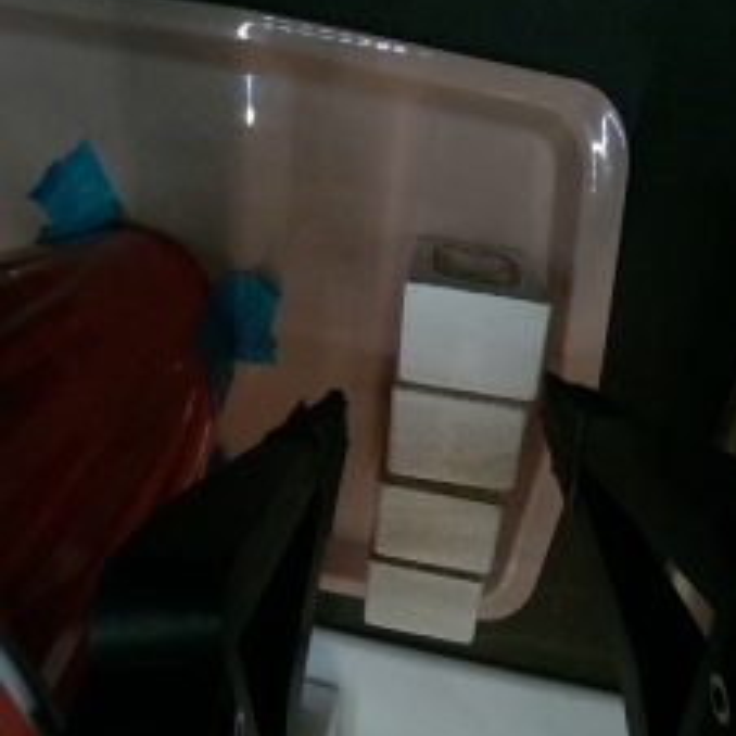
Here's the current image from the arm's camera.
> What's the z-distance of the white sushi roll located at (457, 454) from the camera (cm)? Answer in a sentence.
The estimated depth of the white sushi roll located at (457, 454) from the camera is 14.2 cm.
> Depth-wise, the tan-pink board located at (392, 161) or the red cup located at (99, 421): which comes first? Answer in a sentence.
Looking at the tan-pink board located at (392, 161) and the red cup located at (99, 421), the camera sits closer to the red cup.
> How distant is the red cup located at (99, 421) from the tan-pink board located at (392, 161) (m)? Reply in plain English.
Straight-line distance, the tan-pink board located at (392, 161) to the red cup located at (99, 421): 0.092 m.
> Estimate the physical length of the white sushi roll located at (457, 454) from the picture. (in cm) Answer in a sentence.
In the real world, the longest dimension of the white sushi roll located at (457, 454) is about 3.5 cm.
